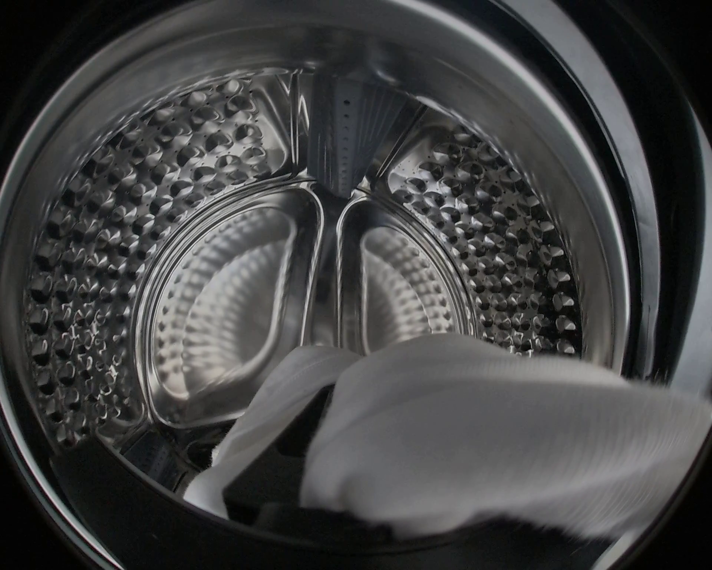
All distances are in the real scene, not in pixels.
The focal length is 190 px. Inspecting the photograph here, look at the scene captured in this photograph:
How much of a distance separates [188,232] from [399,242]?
0.24 meters

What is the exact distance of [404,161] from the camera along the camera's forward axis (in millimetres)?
158

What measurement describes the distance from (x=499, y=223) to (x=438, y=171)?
72mm

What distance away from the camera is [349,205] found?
0.21m

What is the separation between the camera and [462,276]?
0.741 ft

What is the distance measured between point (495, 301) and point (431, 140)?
0.605 ft

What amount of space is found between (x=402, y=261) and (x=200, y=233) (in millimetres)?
236

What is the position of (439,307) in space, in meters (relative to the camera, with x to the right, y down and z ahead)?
(0.120, 0.032, 0.261)

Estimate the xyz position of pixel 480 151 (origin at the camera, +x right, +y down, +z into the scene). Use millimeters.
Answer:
(92, -97, 108)

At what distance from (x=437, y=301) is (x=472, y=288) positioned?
0.185 feet

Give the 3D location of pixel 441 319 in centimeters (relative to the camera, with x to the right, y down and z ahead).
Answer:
(12.3, 4.9, 26.2)

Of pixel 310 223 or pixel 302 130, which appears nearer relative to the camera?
pixel 302 130

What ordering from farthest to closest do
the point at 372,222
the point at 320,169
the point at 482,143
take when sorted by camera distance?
the point at 372,222, the point at 320,169, the point at 482,143

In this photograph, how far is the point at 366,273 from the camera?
0.22m

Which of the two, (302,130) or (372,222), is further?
(372,222)

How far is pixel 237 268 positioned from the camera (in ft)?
0.63

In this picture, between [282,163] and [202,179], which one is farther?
[282,163]

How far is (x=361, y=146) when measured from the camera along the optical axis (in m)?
0.12

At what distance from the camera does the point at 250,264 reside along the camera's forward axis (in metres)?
0.19

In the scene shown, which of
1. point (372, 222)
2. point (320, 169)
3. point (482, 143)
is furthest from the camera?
point (372, 222)

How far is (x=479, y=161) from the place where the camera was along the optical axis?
0.377 feet

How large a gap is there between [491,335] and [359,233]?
0.21 meters

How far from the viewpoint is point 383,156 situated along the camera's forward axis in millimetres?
169
